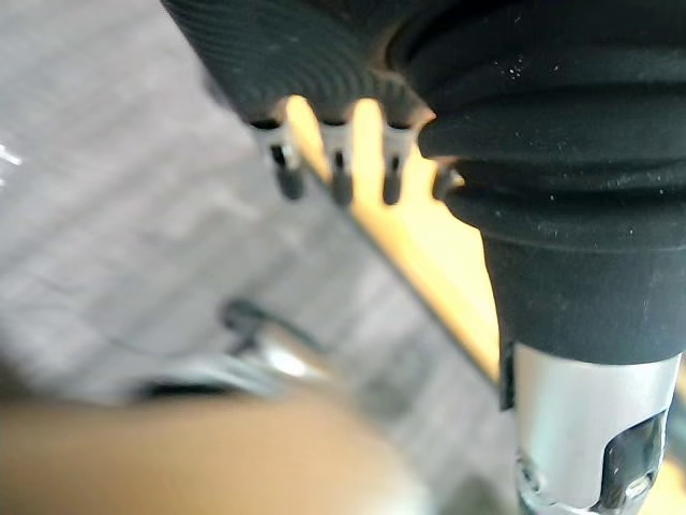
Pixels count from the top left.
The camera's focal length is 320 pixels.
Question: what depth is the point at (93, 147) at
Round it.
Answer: 48cm

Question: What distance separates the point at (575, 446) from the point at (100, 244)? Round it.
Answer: 58cm

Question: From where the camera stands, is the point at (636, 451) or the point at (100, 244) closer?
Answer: the point at (636, 451)

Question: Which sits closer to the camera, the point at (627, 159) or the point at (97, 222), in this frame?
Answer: the point at (627, 159)

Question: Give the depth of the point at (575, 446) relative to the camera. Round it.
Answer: 9cm

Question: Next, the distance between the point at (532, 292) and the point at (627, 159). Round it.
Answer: 3cm

